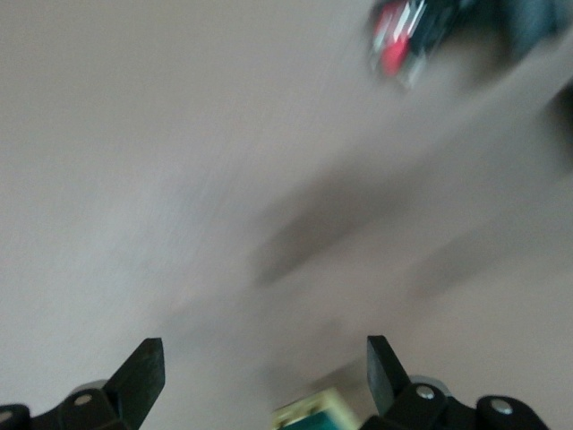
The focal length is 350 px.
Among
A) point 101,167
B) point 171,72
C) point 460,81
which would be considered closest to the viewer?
point 460,81

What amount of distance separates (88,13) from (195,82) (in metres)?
0.063

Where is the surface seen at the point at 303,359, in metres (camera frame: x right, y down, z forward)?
(0.009, 0.085, 0.205)

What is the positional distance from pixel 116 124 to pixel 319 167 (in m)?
0.110

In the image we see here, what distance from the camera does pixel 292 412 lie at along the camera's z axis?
0.210 m

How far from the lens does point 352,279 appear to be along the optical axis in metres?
0.186

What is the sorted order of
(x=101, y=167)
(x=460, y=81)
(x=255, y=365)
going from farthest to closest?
(x=255, y=365) > (x=101, y=167) > (x=460, y=81)

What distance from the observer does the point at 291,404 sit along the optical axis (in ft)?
0.708

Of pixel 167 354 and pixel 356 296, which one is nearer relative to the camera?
pixel 356 296

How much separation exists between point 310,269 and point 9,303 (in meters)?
0.206

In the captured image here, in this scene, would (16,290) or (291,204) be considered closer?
(291,204)

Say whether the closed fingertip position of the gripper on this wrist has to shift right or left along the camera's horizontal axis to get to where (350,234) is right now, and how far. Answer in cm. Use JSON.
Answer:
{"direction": "right", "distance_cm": 4.3}

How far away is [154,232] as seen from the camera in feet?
0.647

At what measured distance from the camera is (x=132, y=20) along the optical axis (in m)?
0.166

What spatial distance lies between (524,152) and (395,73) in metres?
0.068

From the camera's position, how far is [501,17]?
0.411 ft

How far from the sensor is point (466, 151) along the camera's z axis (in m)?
0.158

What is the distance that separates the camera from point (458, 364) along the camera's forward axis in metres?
0.190

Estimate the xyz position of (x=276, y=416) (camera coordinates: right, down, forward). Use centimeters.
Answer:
(-0.8, 12.6, 21.7)

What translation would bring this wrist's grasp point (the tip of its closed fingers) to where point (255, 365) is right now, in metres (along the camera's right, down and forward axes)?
(-0.010, 0.031, 0.048)

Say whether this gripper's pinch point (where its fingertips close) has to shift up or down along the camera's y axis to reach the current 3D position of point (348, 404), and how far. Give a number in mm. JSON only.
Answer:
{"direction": "down", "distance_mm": 55}

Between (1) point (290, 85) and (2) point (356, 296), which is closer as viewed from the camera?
(1) point (290, 85)

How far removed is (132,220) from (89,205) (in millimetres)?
27

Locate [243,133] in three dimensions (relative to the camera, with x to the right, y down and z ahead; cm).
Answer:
(-2.3, -4.1, 17.3)

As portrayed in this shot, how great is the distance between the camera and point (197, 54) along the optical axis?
6.54 inches

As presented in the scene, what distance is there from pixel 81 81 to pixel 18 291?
147mm

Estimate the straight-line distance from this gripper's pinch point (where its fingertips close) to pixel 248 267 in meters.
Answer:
0.045
